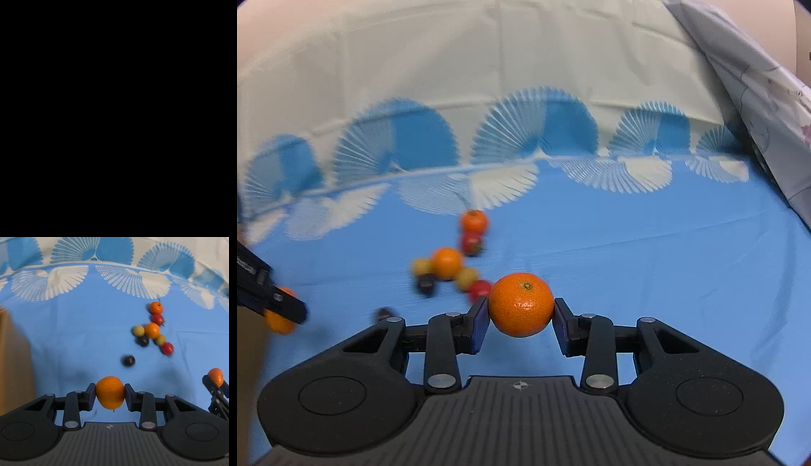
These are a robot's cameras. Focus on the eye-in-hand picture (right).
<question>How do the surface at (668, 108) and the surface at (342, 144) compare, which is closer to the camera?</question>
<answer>The surface at (342, 144).</answer>
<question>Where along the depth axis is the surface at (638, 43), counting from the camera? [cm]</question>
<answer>Approx. 44.0 centimetres.</answer>
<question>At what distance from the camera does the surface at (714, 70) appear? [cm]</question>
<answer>Approx. 47.4 centimetres.</answer>
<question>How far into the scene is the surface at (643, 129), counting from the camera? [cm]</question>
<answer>Approx. 53.6 centimetres.</answer>
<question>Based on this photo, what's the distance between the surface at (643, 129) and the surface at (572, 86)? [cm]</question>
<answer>Approx. 19.7 centimetres.</answer>
